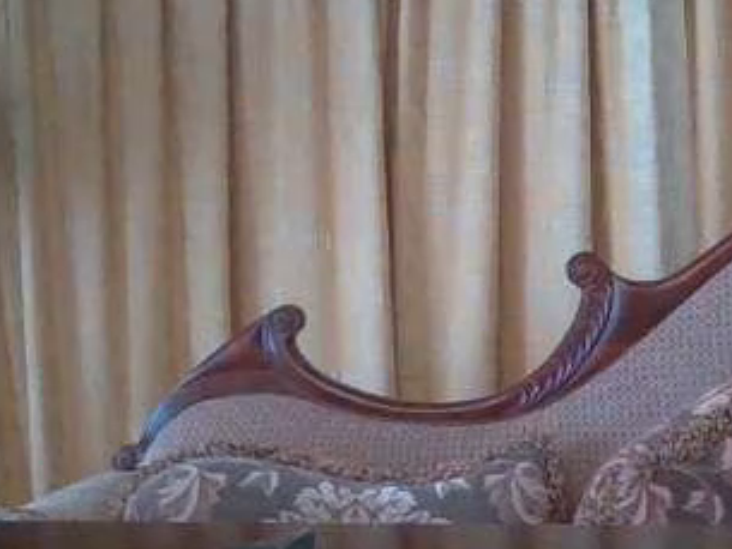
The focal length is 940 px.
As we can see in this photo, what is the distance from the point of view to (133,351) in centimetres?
241.4

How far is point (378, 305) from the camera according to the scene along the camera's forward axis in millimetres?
2215

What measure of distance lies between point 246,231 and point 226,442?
0.857 m

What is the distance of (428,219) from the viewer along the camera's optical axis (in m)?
2.233

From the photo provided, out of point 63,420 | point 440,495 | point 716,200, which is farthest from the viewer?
point 63,420

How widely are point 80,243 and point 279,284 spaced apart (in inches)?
20.27

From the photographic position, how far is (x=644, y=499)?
129.1 centimetres

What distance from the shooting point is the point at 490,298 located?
217.1 cm

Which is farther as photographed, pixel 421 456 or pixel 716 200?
pixel 716 200

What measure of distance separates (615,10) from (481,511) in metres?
1.240

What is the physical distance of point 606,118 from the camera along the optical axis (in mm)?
2093

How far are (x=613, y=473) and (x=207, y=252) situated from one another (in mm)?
1302

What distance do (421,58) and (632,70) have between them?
19.36 inches

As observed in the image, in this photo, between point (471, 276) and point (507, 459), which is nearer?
point (507, 459)

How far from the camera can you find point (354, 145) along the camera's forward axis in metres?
2.247

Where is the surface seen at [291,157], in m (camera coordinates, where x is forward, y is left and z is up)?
(2.308, 0.170, 0.278)

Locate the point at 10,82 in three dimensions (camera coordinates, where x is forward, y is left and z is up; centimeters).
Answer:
(247.3, 86.3, 46.8)

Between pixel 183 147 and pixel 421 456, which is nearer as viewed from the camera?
pixel 421 456

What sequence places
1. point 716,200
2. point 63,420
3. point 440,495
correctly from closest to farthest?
point 440,495
point 716,200
point 63,420

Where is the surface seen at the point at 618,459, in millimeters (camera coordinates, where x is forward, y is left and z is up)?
(1351, -374, -275)

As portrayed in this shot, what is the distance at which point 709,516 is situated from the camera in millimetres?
1249

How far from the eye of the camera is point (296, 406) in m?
1.708

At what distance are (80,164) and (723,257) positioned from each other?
1.588 meters
